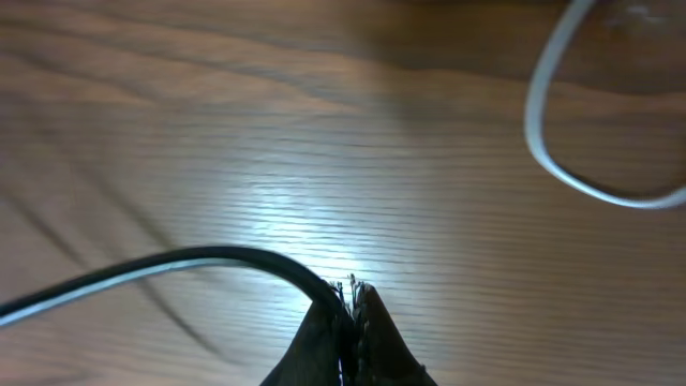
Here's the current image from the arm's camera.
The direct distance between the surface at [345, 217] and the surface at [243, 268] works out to 6.6 cm.
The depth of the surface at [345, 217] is 17.8 cm.
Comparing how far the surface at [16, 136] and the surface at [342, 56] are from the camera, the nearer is the surface at [342, 56].
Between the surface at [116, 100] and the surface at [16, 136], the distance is 6.2 cm.
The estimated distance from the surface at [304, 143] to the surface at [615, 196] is 14.9 cm.
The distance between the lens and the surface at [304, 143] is 16.7 cm.
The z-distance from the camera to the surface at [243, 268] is 19.4 cm.
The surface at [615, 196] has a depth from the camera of 16.2 cm.
